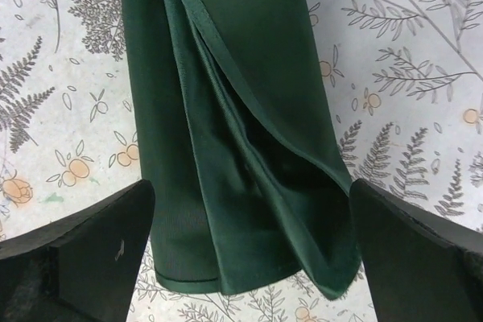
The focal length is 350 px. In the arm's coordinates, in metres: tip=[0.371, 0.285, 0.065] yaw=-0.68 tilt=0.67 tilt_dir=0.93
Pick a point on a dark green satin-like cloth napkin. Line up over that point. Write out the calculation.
Dark green satin-like cloth napkin: pixel (243, 167)
Spot straight below the gripper: (253, 169)
Error right in the image: about -0.006 m
Error up in the image: about -0.001 m
Image right, in the arm's axes = (cos(yaw), sin(yaw)) = (cos(-0.68), sin(-0.68)) = (0.778, -0.629)
Image up, in the arm's axes = (-sin(yaw), cos(yaw)) = (0.629, 0.778)
Move = error right * image right + error up * image up = -0.006 * (0.778, -0.629) + (-0.001) * (0.629, 0.778) = (-0.005, 0.003) m
Goal = tip + move = (0.371, 0.285) + (-0.005, 0.003) = (0.366, 0.288) m
Distance to move = sqrt((-0.005)^2 + 0.003^2) = 0.006 m
Lined up before moving (within 0.02 m)? 0.006 < 0.02, so yes
